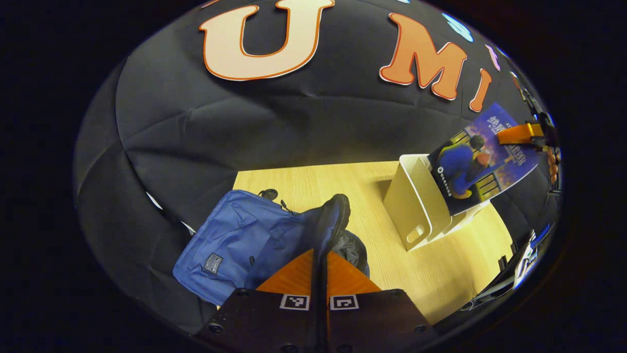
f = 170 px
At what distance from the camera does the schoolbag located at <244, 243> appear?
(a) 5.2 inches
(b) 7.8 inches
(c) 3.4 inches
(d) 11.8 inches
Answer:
d
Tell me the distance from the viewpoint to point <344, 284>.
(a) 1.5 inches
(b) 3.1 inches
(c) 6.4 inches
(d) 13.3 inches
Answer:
b
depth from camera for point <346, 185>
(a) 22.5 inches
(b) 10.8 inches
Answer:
a
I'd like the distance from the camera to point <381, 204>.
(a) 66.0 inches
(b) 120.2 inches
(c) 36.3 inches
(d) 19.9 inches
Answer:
d
